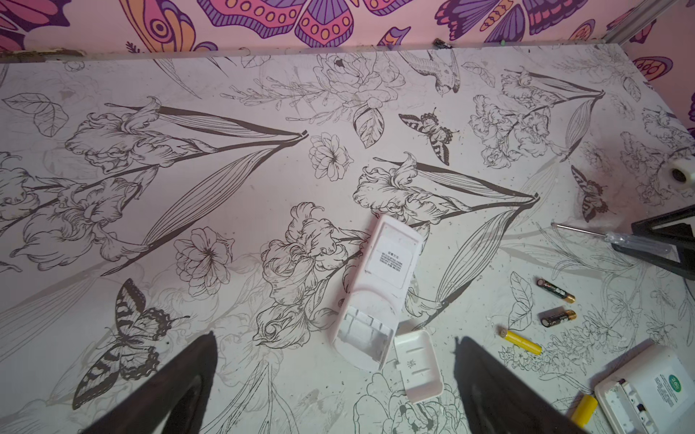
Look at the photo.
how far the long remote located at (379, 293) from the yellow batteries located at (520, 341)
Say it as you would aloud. seventeen centimetres
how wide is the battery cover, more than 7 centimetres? no
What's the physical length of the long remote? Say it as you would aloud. fourteen centimetres
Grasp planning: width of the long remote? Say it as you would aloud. six centimetres
